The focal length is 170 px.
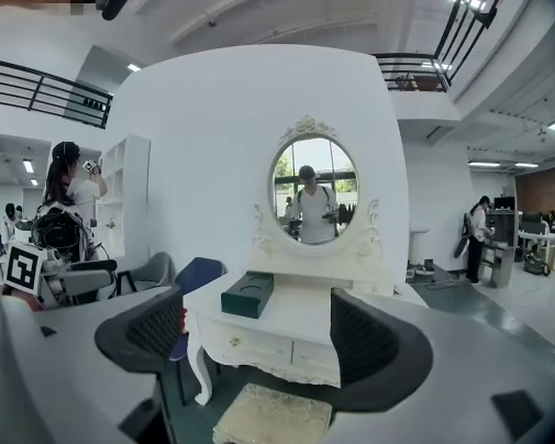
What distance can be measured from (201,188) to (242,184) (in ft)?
1.099

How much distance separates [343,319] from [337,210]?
79.2cm

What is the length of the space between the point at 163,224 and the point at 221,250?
0.662 meters

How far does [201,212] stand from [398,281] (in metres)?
1.213

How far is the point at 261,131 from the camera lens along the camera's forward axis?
0.878 metres

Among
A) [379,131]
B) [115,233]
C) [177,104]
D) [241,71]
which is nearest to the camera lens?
[379,131]

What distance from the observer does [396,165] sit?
2.294 feet

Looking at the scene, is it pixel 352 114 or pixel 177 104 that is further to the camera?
pixel 177 104

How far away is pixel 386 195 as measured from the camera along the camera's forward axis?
718mm

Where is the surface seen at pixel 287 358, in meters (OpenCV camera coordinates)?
(0.048, 0.466, 0.489)

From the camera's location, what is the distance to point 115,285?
0.954 meters

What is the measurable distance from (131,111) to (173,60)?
908mm

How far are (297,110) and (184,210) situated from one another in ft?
3.385

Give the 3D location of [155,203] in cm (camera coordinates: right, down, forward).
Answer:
(-109.5, -15.0, 124.5)

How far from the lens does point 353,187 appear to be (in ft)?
2.547

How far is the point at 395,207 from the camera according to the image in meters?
0.712

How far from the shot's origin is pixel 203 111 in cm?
101.1

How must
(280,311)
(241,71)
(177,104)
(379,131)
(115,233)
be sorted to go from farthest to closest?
(115,233) → (177,104) → (241,71) → (379,131) → (280,311)

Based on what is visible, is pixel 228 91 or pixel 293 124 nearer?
pixel 293 124

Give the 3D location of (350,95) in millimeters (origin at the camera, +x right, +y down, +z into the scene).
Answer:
(411, -660, 723)

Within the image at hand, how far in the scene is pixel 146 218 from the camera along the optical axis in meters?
1.299

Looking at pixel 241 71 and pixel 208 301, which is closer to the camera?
pixel 208 301

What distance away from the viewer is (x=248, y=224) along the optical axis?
94.4 cm
